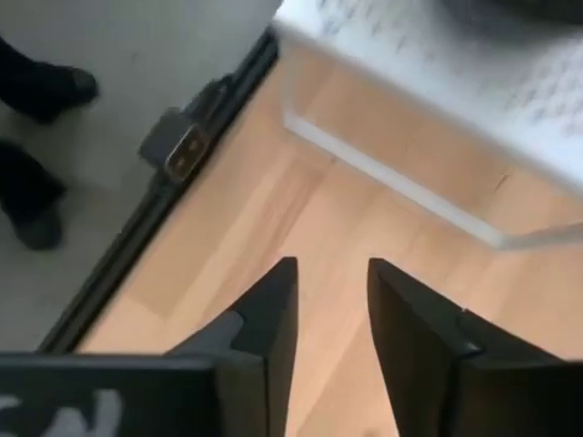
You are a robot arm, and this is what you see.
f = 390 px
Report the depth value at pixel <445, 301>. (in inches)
3.1 in, roughly.
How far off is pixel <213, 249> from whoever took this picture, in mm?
It's about 354 mm away.
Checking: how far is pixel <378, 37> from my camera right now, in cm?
Around 21.8 cm.
